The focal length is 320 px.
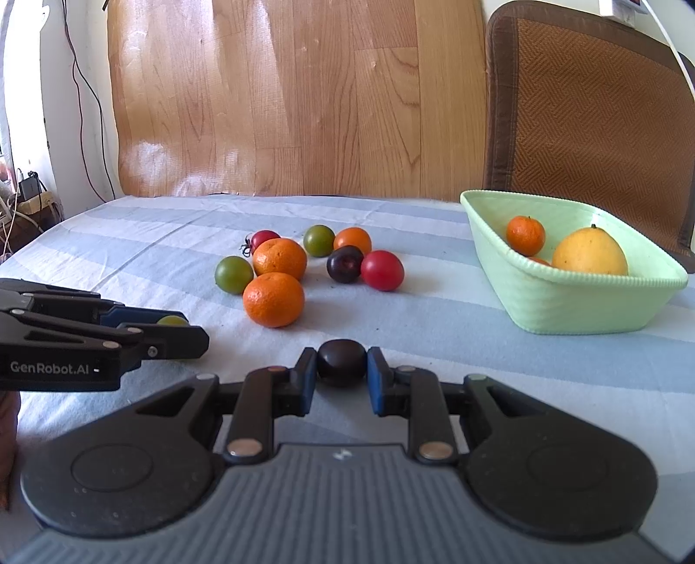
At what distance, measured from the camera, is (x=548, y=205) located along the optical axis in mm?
276

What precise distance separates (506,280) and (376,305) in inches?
3.48

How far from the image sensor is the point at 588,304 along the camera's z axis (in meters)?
0.150

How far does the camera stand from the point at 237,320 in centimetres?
21.1

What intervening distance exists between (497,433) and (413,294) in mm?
175

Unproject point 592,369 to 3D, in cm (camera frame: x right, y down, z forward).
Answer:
(15.4, 5.5, 14.6)

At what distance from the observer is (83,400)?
0.143m

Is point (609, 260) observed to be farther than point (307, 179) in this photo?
No

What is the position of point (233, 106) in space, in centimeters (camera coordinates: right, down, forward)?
(-18.0, -29.2, 47.3)

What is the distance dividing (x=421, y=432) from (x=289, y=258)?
18.5 cm

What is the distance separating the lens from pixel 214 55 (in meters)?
0.430

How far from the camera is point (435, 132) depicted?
395 millimetres

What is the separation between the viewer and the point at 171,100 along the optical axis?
0.502 meters

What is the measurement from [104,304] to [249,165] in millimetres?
415

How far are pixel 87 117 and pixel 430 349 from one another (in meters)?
0.918

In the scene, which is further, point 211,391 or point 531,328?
point 531,328

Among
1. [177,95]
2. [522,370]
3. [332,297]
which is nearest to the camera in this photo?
[522,370]

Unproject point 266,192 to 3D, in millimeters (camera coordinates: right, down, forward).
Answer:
(-120, -142, 514)

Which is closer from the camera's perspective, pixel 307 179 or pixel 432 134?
pixel 432 134

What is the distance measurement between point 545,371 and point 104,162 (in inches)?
37.15

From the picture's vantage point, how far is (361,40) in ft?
1.175

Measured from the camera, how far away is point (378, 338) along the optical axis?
191mm

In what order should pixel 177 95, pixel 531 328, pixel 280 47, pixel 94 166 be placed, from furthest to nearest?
pixel 94 166 > pixel 177 95 > pixel 280 47 > pixel 531 328
